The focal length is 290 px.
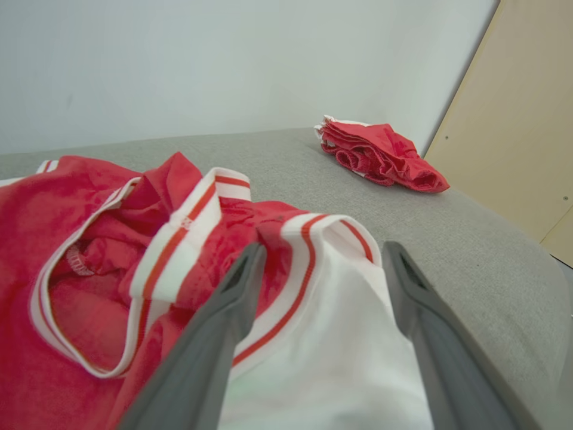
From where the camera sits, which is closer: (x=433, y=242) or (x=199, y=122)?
(x=433, y=242)

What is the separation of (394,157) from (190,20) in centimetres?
39.5

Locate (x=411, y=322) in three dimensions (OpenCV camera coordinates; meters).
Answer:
(0.033, 0.028, 0.076)

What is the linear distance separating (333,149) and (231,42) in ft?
0.971

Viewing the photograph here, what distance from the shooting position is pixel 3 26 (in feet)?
1.149

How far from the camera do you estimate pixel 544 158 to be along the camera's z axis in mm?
1034

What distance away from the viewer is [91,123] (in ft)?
1.540

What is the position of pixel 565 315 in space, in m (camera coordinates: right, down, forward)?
(0.307, 0.112, 0.289)

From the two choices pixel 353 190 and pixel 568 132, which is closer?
pixel 353 190

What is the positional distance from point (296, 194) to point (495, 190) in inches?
49.72

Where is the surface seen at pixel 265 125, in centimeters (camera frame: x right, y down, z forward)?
(-4.8, -20.8, 68.2)

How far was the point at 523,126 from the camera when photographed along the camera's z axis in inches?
41.22

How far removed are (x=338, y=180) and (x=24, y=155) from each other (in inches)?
13.38

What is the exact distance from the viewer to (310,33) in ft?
2.023

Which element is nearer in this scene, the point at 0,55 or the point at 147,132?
the point at 0,55

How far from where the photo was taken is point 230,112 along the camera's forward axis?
609 mm

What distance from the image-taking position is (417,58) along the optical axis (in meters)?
0.908

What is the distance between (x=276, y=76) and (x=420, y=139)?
0.914 metres

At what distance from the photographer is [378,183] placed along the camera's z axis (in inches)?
15.63

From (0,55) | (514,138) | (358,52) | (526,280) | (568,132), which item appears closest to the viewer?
(526,280)

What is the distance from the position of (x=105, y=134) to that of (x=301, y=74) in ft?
1.367

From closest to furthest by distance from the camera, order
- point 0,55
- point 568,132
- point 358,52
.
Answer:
1. point 0,55
2. point 358,52
3. point 568,132

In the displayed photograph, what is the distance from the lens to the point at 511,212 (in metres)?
1.179
